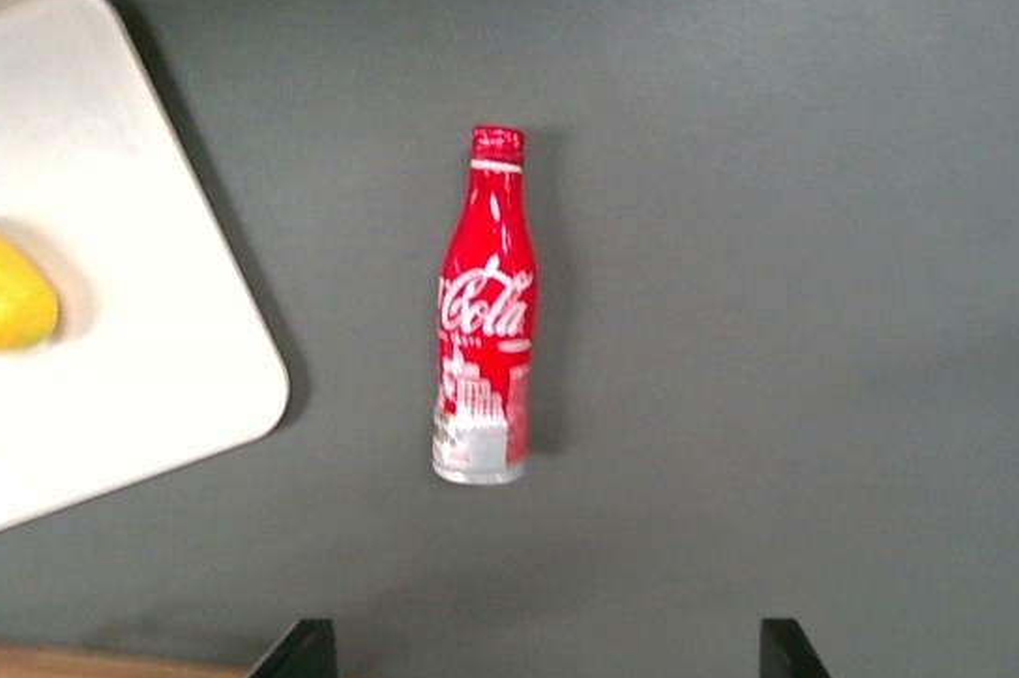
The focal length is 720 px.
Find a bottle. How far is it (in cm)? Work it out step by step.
Position in the image: (487, 276)
Endpoints: (475, 484), (497, 127)
Span in the image = sqrt((497 - 475)^2 + (484 - 127)^2) = 358 px
True span: about 18.6 cm
Distance = focal length * true span / span in the image = 720 * 18.6 / 358 = 37.4 cm
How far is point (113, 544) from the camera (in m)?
0.461
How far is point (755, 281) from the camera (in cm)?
40.9
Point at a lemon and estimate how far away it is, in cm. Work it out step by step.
Position in the image: (17, 298)
Endpoints: (18, 251), (18, 349)
Span in the image = 349 - 251 = 98 px
True span: about 5.4 cm
Distance = focal length * true span / span in the image = 720 * 5.4 / 98 = 39.7 cm
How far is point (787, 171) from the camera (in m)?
0.394
